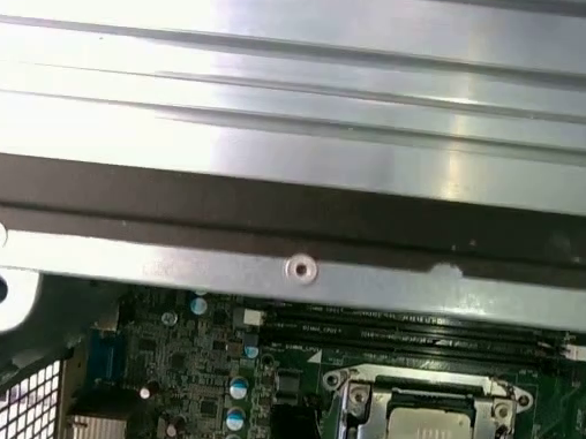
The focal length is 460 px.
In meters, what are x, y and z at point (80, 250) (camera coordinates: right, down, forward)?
(-0.034, 0.005, 0.071)

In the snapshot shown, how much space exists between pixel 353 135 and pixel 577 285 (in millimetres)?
182

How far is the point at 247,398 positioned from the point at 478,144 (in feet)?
0.584

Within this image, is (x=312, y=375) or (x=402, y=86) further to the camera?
(x=402, y=86)

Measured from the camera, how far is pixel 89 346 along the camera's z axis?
0.660 ft

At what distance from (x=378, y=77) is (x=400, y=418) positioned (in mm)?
172

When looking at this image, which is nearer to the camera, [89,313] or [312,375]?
[89,313]

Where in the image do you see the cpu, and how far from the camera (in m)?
(428, 437), 0.214 m

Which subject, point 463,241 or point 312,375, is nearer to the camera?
point 463,241

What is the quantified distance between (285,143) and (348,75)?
4.8cm

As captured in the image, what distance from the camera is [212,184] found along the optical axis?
71mm

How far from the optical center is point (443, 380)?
0.729ft

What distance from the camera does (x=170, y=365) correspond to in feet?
0.710

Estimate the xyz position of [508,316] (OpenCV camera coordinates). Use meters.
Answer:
(0.034, 0.016, 0.074)

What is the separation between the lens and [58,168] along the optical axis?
7.0 cm

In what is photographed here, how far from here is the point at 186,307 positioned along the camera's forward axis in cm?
21.9

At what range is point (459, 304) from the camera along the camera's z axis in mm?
74

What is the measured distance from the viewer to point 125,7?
23.8 cm
